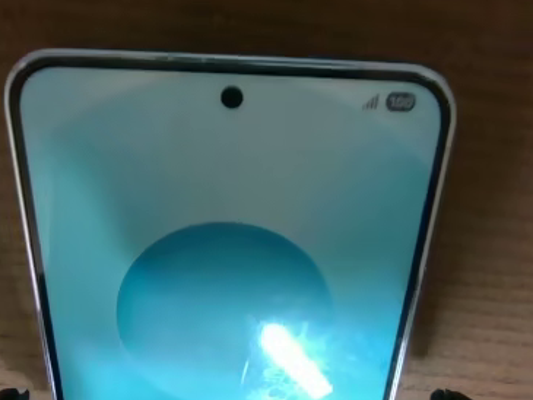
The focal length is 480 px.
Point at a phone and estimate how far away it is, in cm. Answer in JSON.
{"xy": [229, 175], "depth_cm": 8.0}
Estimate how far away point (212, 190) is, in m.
0.08
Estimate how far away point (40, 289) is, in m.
0.09
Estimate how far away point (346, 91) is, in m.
0.08
